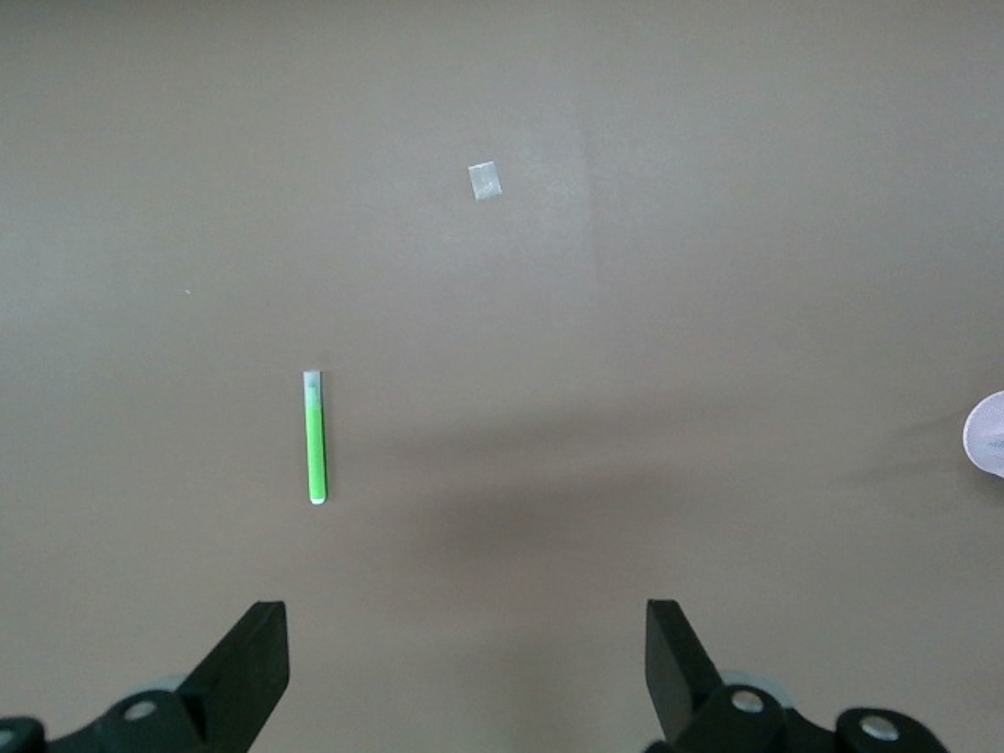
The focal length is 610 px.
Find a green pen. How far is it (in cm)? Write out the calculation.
Pixel: (311, 377)
Edge pixels: (311, 370), (318, 504)
Size in the image = √((318 - 311)² + (504 - 370)²) = 134 px
Real size ≈ 13.4 cm
Distance = focal length · real size / size in the image = 610 · 13.4 / 134 = 61.0 cm
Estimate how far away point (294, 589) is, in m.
0.62
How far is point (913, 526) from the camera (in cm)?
57.9
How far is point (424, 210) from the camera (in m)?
0.56
